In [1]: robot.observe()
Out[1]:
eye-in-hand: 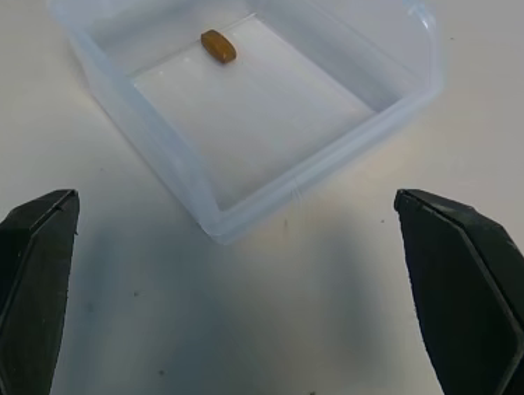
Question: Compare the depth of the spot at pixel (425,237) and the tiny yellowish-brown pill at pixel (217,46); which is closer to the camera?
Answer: The spot at pixel (425,237)

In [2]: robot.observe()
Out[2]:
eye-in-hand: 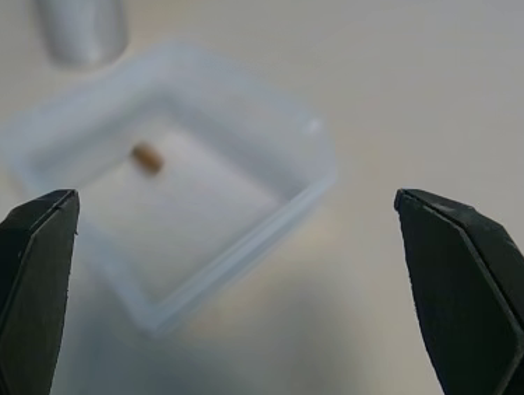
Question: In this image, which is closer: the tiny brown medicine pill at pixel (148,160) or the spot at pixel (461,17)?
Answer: The tiny brown medicine pill at pixel (148,160)

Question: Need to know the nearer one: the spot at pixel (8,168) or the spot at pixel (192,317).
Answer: The spot at pixel (192,317)

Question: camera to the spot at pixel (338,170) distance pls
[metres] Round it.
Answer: 0.26 m

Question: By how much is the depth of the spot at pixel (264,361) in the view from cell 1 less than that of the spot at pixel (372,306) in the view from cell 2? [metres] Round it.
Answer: 0.05 m

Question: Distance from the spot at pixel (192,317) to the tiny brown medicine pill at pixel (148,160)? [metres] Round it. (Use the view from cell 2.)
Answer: 0.09 m

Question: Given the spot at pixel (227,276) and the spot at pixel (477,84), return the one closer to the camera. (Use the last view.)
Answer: The spot at pixel (227,276)

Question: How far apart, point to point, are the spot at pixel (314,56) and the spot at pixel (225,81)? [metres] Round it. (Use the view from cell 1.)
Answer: 0.04 m

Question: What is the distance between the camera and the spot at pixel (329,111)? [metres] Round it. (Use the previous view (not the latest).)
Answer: 0.22 m

